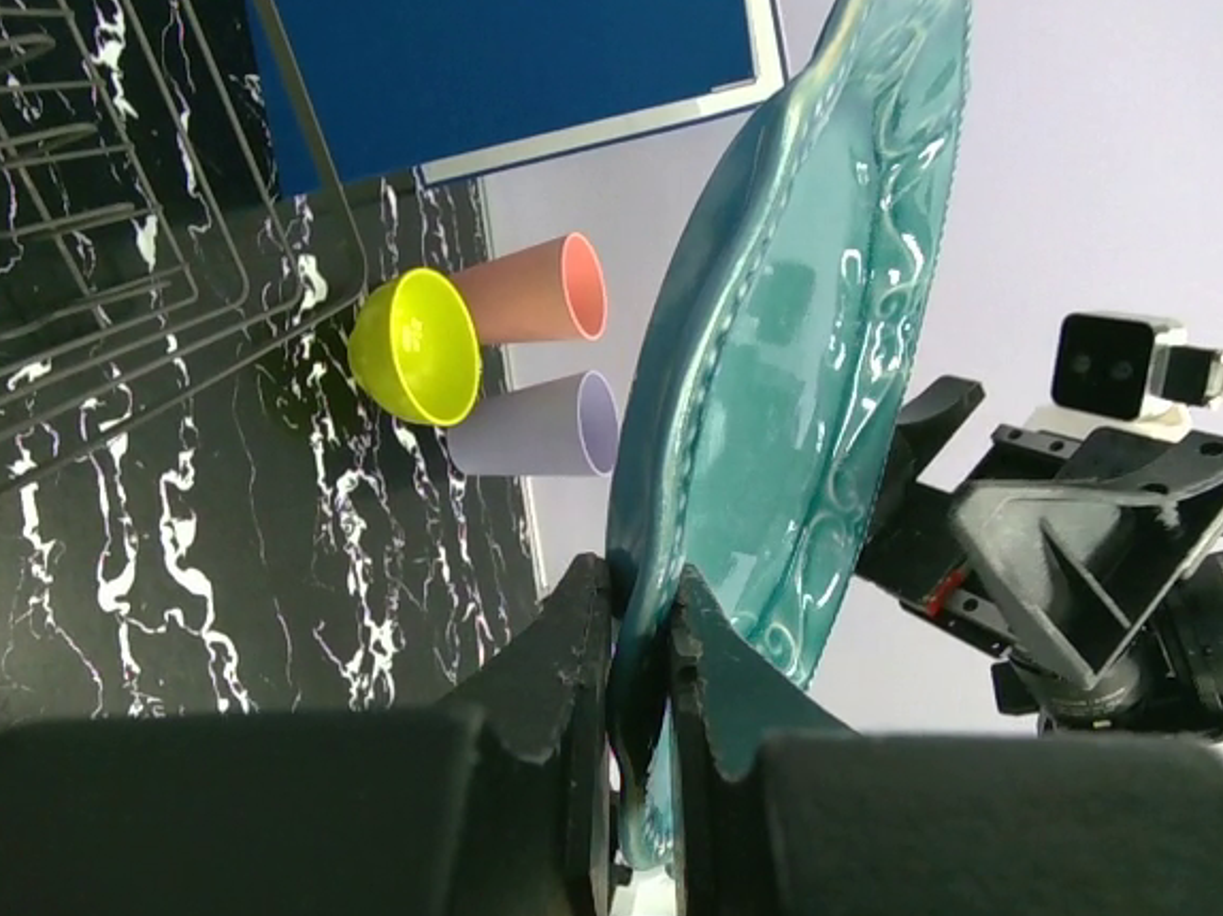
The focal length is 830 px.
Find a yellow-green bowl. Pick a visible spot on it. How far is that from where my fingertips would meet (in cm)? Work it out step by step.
Where the fingertips would meet: pixel (646, 565), depth ≈ 14.9 cm
Yellow-green bowl: pixel (416, 344), depth ≈ 61.5 cm
Ahead = object depth - fingertip depth = 61.5 - 14.9 = 46.6 cm
Right of the fingertips ≈ -17.6 cm
Down from the fingertips ≈ -10.3 cm
Distance = √(ahead² + right² + down²) = √(46.6² + (-17.6)² + (-10.3)²) = 50.9 cm
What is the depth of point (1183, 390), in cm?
33.0
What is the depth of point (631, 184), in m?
0.843
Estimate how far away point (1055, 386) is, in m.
0.364
